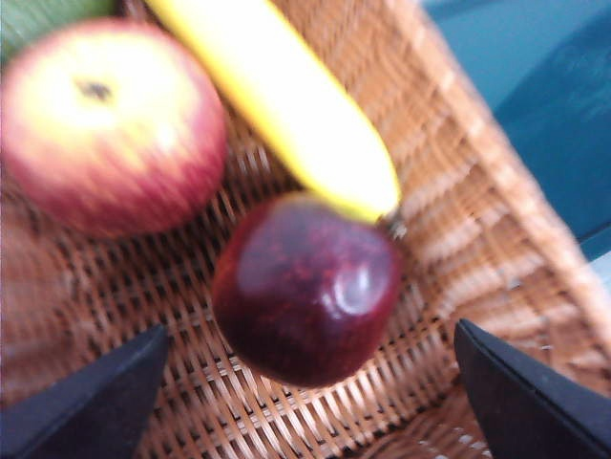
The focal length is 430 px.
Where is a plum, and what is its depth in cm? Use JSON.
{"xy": [305, 288], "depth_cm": 12.4}
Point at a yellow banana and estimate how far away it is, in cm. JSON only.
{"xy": [285, 106], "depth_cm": 16.1}
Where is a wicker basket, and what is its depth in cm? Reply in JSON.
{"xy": [476, 192], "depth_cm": 15.6}
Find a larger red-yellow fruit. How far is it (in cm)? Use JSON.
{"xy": [110, 123], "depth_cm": 12.5}
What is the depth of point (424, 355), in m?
0.18
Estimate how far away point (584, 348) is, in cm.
13.9
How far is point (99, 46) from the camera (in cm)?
13.2
